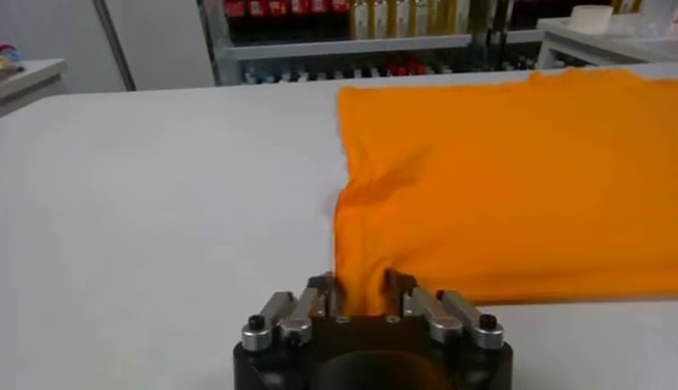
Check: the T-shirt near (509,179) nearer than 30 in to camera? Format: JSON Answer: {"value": true}
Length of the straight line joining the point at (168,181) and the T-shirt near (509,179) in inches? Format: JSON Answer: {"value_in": 13.6}
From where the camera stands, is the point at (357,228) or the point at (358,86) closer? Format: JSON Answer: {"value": "point at (357,228)"}
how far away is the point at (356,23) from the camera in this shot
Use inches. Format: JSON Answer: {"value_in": 47.4}
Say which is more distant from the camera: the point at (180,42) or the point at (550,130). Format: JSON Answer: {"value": "point at (180,42)"}
